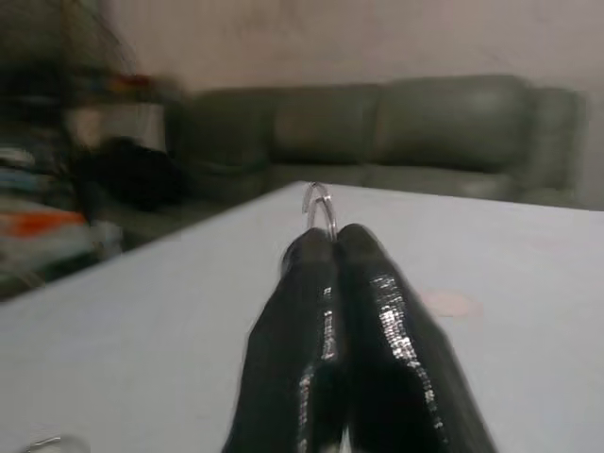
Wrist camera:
- Q: distance between the spot at pixel (151, 433) and the spot at pixel (302, 239)? Give it in centimeters. Digits only.
= 21.0
- How far off is the spot at pixel (445, 338) from the spot at pixel (38, 328)? Give it in centimeters. Digits only.
= 39.0
- How far does the camera sit from the spot at pixel (38, 328)? Give it in centimeters. Digits only.
= 34.5
- Looking at this photo, what's the depth of the spot at pixel (445, 338)? Give it in centimeters. Digits only.
= 6.6
- Which sits closer to the camera, the spot at pixel (392, 286) or the spot at pixel (60, 325), in this frame?
= spot at pixel (392, 286)
- Depth-wise, the spot at pixel (61, 140) or the spot at pixel (151, 433): which comes first?
= spot at pixel (151, 433)
- Please tell me the depth of the spot at pixel (302, 239) as seen from the camera. Give it in centimeters. Digits only.
= 9.3
